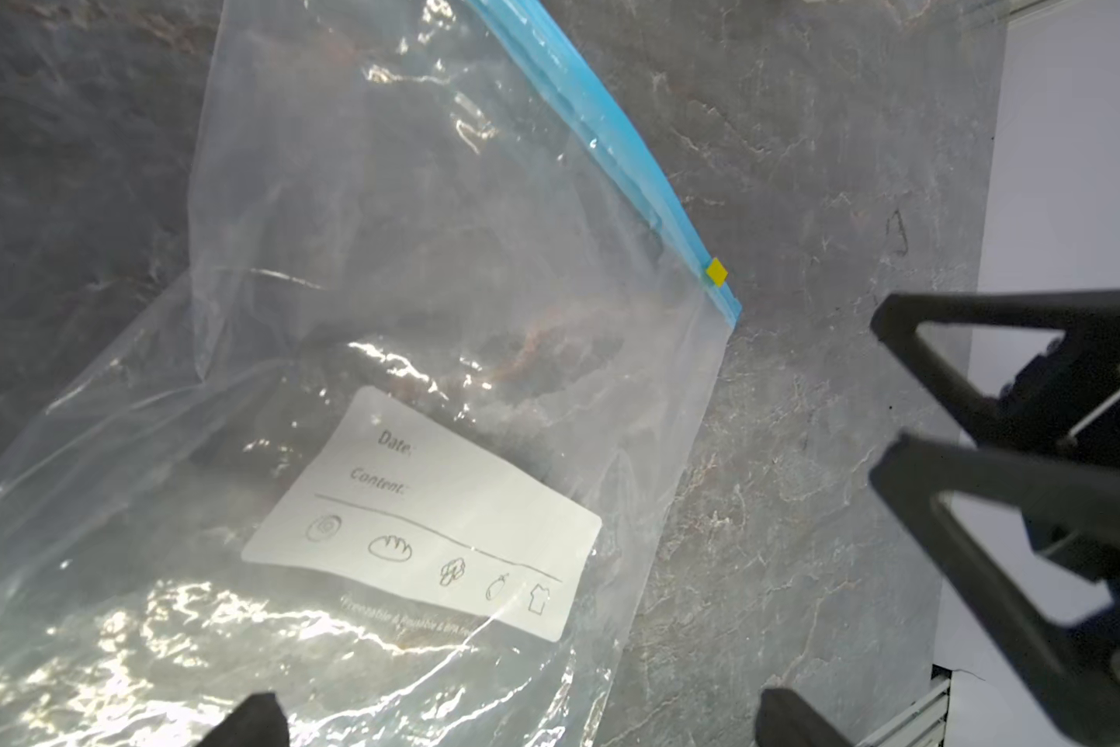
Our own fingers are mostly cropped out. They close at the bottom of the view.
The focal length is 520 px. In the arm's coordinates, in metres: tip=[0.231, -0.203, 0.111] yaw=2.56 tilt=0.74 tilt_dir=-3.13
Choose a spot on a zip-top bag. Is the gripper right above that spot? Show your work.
Zip-top bag: at (402, 290)
Going straight down, the gripper lands at: (323, 572)
Error right in the image ≈ 0.029 m
Error up in the image ≈ 0.089 m
Image right, in the arm's axes = (cos(yaw), sin(yaw)) = (cos(2.56), sin(2.56)) = (-0.836, 0.549)
Image up, in the arm's axes = (-sin(yaw), cos(yaw)) = (-0.549, -0.836)
Move = error right × image right + error up × image up = 0.029 × (-0.836, 0.549) + 0.089 × (-0.549, -0.836) = (-0.073, -0.058) m
New position = tip + move = (0.231, -0.203) + (-0.073, -0.058) = (0.158, -0.261) m
Distance to move = √((-0.073)² + (-0.058)²) = 0.093 m
Lined up (within 0.02 m)? 0.093 ≥ 0.02, so no
